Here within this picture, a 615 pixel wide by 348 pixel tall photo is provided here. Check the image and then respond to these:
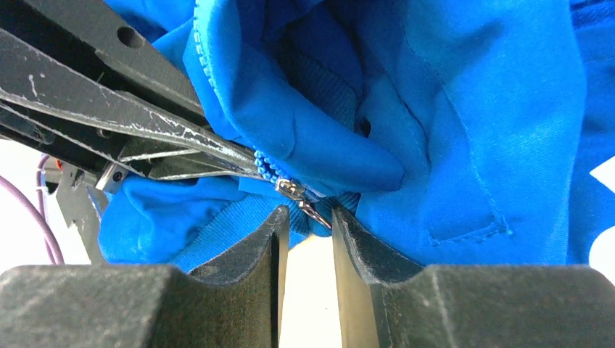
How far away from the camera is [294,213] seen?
158 mm

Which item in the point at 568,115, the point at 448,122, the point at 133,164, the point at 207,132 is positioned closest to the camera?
the point at 568,115

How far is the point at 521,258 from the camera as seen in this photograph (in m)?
0.081

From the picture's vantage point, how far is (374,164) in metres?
0.104

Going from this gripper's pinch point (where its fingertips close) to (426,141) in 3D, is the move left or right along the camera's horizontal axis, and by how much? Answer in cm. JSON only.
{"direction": "right", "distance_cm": 3.8}

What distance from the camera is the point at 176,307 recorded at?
0.038 metres

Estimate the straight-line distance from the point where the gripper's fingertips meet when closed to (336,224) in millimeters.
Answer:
27

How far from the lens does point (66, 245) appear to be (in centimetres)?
37.4

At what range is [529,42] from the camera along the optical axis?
0.227 ft

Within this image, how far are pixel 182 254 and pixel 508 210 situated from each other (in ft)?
0.554

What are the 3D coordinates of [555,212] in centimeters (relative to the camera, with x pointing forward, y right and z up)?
(7.5, 5.8, -0.8)

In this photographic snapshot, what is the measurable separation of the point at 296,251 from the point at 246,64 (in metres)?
0.122

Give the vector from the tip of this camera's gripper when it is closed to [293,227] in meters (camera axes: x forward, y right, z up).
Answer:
(0.012, -0.009, -0.009)

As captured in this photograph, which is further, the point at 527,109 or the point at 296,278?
the point at 296,278

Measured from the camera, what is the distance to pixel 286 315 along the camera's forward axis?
0.606 ft

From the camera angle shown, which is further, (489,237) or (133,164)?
(133,164)

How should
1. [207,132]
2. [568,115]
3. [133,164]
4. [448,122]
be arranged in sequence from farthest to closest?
[133,164], [207,132], [448,122], [568,115]

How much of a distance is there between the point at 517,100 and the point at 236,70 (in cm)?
6.9

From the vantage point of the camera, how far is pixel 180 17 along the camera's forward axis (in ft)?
0.617

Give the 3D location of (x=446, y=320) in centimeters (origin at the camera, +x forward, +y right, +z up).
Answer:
(3.3, 1.4, -1.5)

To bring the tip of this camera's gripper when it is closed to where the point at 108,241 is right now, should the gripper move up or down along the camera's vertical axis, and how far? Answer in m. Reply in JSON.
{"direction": "down", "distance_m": 0.022}

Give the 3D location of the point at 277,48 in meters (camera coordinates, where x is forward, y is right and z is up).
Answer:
(0.108, -0.012, 0.045)

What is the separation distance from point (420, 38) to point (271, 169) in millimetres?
76

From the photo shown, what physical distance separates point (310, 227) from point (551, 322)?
0.443 ft

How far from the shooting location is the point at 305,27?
10.9cm

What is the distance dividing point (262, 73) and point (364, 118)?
0.152ft

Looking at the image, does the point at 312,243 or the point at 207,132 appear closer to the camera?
the point at 207,132
